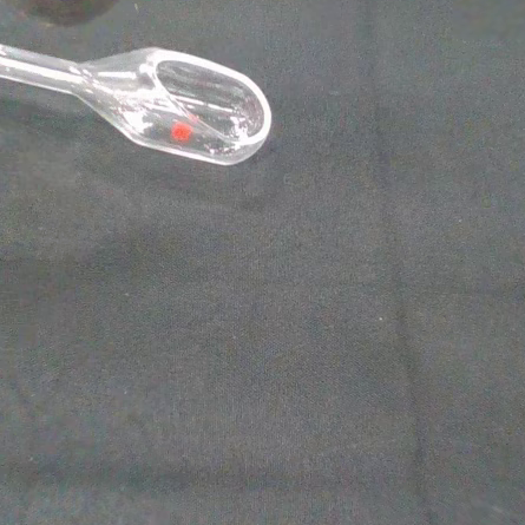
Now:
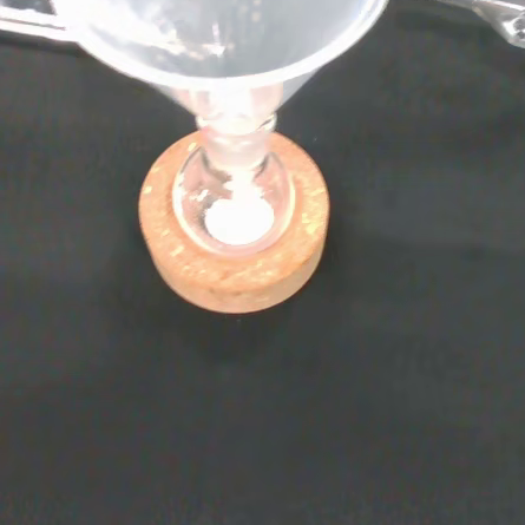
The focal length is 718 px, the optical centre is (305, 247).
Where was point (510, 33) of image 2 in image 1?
[132, 129]
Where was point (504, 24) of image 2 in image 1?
[121, 116]
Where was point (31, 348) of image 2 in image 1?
out of view
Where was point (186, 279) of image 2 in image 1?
out of view
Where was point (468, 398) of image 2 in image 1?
out of view
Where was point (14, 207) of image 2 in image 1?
out of view
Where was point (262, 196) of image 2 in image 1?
out of view
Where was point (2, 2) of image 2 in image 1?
out of view
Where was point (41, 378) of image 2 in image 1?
out of view
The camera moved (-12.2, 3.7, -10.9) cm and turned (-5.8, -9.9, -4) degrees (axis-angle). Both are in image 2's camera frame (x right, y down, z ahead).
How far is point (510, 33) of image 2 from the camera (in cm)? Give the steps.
Same point in image 1: (132, 129)
Lens distortion: small
With the camera's turn undone = (132, 129) rotated by (5.8, 9.9, 4) degrees = (268, 49)
Disparity in x = 268 - 510 = -242 px
Pixels from centre = 268 - 305 = -37 px
Depth = (focal length * move right - pixels from centre * move ahead) / disparity = (718 * (-12.2) - (-37) * (-10.9)) / (-242) = (-8759.6 - 403.3) / (-242) = -9162.9 / (-242) = 37.9 cm
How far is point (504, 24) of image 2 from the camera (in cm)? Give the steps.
Same point in image 1: (121, 116)
Lens distortion: small
With the camera's turn undone = (121, 116) rotated by (5.8, 9.9, 4) degrees = (258, 36)
Disparity in x = 258 - 504 = -246 px
Pixels from centre = 258 - 305 = -47 px
Depth = (focal length * move right - pixels from centre * move ahead) / disparity = (718 * (-12.2) - (-47) * (-10.9)) / (-246) = (-8759.6 - 512.3) / (-246) = -9271.9 / (-246) = 37.7 cm
